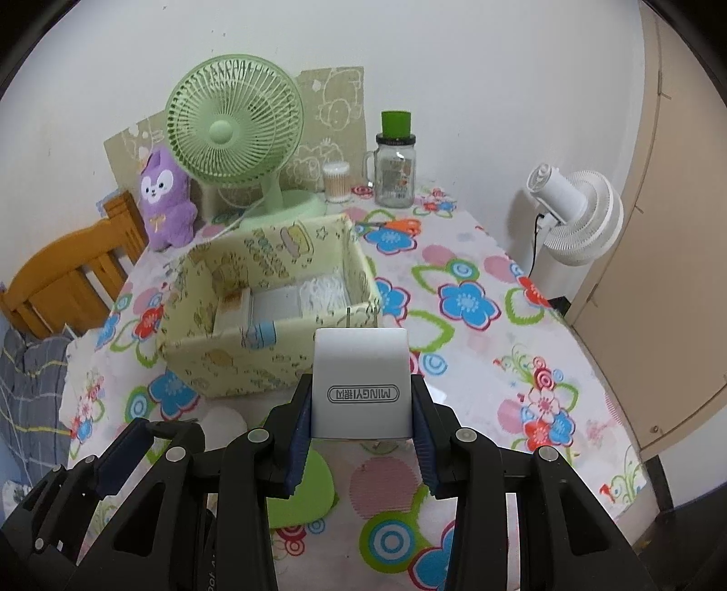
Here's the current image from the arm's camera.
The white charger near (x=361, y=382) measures 3.7 centimetres across.
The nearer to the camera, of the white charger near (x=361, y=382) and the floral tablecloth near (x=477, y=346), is the white charger.
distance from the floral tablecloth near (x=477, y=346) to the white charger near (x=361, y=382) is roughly 23.0 centimetres
